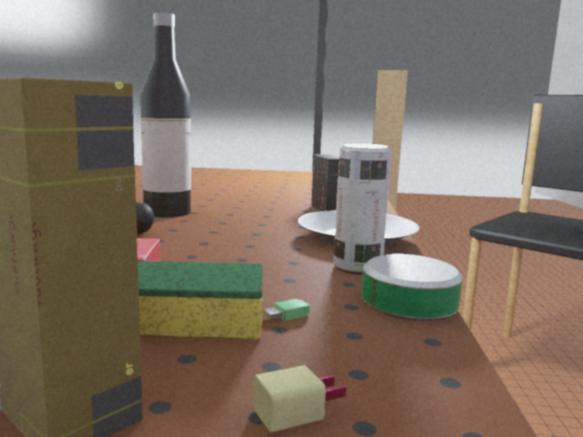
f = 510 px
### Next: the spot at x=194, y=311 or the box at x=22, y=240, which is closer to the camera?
Of the two, the spot at x=194, y=311 and the box at x=22, y=240, the one nearest the camera is the box at x=22, y=240.

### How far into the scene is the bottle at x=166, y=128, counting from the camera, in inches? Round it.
The bottle at x=166, y=128 is at a depth of 29 inches.

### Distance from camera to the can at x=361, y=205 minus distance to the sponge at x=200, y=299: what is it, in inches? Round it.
Measured from the camera, the can at x=361, y=205 sits behind the sponge at x=200, y=299 by 6 inches.

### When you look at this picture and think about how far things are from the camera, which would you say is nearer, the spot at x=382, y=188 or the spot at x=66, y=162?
Between the spot at x=382, y=188 and the spot at x=66, y=162, the one that comes first in depth is the spot at x=66, y=162.

